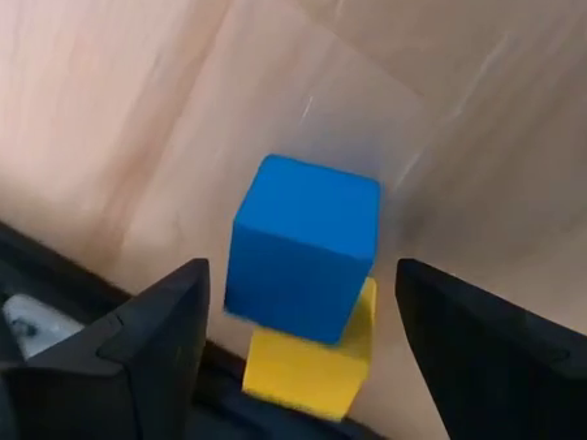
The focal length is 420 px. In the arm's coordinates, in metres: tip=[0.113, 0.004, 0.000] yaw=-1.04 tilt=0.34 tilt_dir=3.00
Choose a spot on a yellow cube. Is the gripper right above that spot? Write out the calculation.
Yellow cube: pixel (316, 361)
Going straight down, the gripper lands at: (300, 283)
Error right in the image ≈ 0.007 m
Error up in the image ≈ -0.006 m
Image right, in the arm's axes = (cos(yaw), sin(yaw)) = (cos(-1.04), sin(-1.04)) = (0.506, -0.862)
Image up, in the arm's axes = (-sin(yaw), cos(yaw)) = (0.862, 0.506)
Move = error right × image right + error up × image up = 0.007 × (0.506, -0.862) + (-0.006) × (0.862, 0.506) = (-0.002, -0.009) m
Target = tip + move = (0.113, 0.004) + (-0.002, -0.009) = (0.111, -0.005) m
Length of the move = √((-0.002)² + (-0.009)²) = 0.009 m
Lined up (within 0.02 m)? 0.009 < 0.02, so yes
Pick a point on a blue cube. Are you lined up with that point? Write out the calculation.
Blue cube: pixel (305, 237)
Going straight down, the gripper lands at: (300, 283)
Error right in the image ≈ 0.001 m
Error up in the image ≈ 0.028 m
Image right, in the arm's axes = (cos(yaw), sin(yaw)) = (cos(-1.04), sin(-1.04)) = (0.506, -0.862)
Image up, in the arm's axes = (-sin(yaw), cos(yaw)) = (0.862, 0.506)
Move = error right × image right + error up × image up = 0.001 × (0.506, -0.862) + 0.028 × (0.862, 0.506) = (0.025, 0.013) m
Target = tip + move = (0.113, 0.004) + (0.025, 0.013) = (0.138, 0.017) m
Length of the move = √(0.025² + 0.013²) = 0.028 m
Lined up (within 0.02 m)? 0.028 ≥ 0.02, so no
